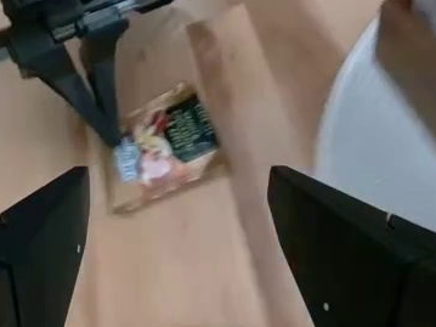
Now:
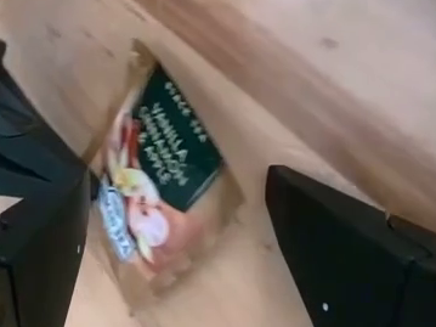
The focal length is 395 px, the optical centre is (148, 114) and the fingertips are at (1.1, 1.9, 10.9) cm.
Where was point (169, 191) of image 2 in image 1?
[179, 151]
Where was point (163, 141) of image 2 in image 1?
[185, 128]
